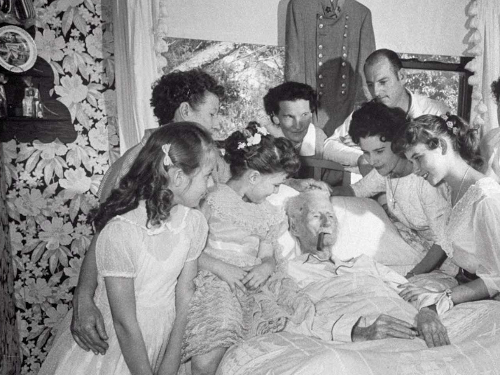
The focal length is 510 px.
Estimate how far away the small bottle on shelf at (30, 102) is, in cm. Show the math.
Opposite edges: (29, 87), (27, 117)
Real size ≈ 14.4 cm
Size in the image = sqrt((29 - 27)^2 + (117 - 87)^2) = 30 px
Distance from the camera = focal length * real size / size in the image = 510 * 14.4 / 30 = 244.8 cm
